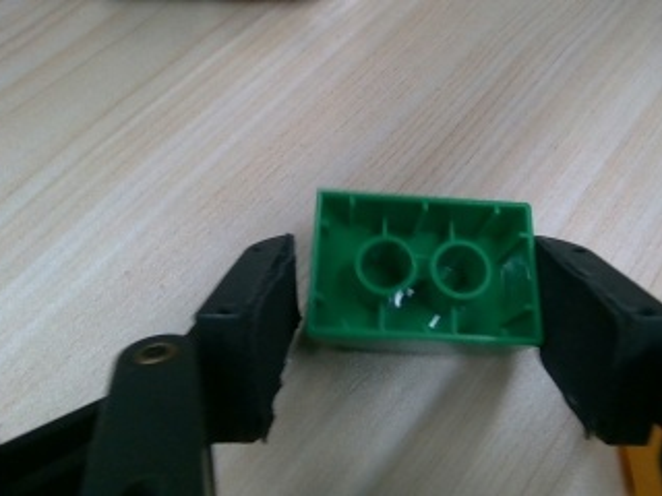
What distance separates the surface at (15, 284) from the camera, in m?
0.121 m.
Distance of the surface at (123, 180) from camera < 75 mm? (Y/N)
N.
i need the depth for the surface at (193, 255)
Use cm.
12.2 cm.
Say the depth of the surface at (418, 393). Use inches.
4.2 in.
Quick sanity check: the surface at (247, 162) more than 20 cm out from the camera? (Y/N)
N.
